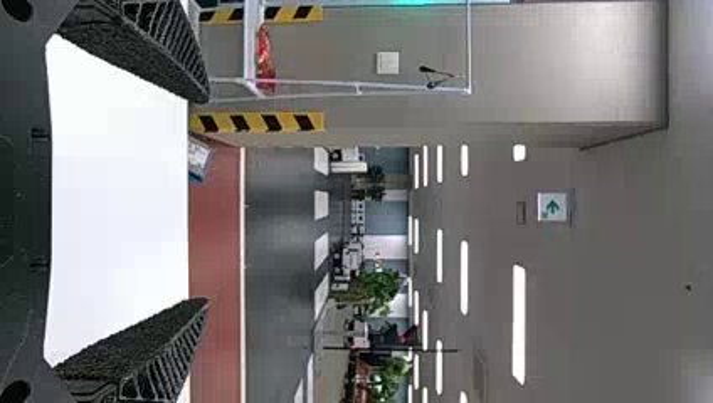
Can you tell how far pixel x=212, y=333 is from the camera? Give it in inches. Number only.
105.1
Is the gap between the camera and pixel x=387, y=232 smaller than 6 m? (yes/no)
No
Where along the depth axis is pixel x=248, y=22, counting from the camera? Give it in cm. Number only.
174.0
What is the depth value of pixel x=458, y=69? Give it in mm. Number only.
2033
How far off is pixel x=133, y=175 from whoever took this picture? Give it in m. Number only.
0.423
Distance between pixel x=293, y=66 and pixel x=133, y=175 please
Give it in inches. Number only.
71.5
